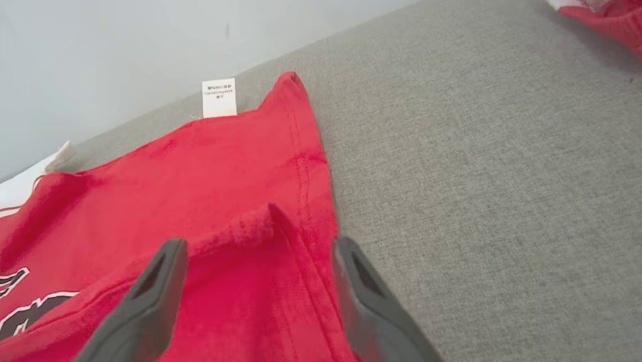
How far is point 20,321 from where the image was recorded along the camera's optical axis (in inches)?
7.33

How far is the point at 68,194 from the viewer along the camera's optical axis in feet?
0.84

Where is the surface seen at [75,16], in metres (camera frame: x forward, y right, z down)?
(0.452, -0.309, -0.209)

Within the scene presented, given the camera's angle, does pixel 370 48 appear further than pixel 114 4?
No

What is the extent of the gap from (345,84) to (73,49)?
0.42m

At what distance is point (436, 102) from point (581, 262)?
0.369 feet

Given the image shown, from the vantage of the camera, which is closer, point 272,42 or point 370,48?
point 370,48

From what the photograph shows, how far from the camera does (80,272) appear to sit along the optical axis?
20.5 centimetres

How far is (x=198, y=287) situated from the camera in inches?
6.55

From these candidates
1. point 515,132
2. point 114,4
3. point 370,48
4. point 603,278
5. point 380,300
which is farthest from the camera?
point 114,4

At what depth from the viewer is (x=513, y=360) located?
0.12 meters

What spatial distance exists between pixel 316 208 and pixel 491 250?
0.253 ft

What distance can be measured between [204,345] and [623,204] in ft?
0.58

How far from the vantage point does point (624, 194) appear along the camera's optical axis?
0.15 m

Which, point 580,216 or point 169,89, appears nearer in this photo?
point 580,216

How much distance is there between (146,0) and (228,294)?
43.3 centimetres

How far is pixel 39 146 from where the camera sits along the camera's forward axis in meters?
0.55

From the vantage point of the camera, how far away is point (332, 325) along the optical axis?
141mm

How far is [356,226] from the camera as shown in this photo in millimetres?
172

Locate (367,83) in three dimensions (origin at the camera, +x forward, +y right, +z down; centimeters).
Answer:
(25.5, 2.9, -6.2)

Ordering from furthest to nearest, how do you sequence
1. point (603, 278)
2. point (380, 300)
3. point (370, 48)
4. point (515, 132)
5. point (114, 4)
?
point (114, 4)
point (370, 48)
point (515, 132)
point (603, 278)
point (380, 300)

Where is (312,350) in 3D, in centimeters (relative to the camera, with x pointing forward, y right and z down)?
(13.6, -0.3, 6.6)

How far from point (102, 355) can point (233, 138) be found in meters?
0.20
